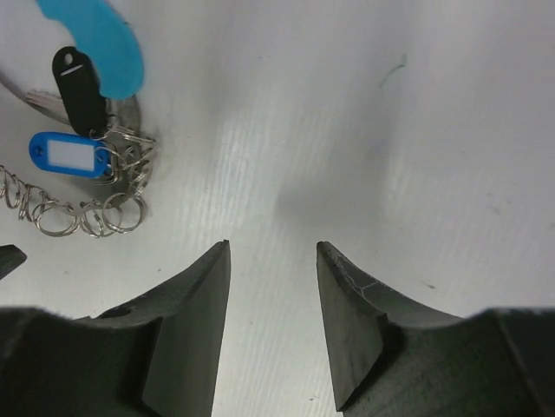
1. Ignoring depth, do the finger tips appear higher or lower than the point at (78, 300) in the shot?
higher
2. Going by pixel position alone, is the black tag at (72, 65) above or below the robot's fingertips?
above
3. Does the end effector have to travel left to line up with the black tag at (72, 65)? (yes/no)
yes
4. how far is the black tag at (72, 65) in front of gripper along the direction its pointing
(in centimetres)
9.1 centimetres
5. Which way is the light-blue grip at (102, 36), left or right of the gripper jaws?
left
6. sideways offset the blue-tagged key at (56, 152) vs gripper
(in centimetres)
12.2 centimetres left
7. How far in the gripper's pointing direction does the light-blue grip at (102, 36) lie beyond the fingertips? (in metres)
0.095 metres
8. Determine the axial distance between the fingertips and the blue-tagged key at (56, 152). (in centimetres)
6.4 centimetres
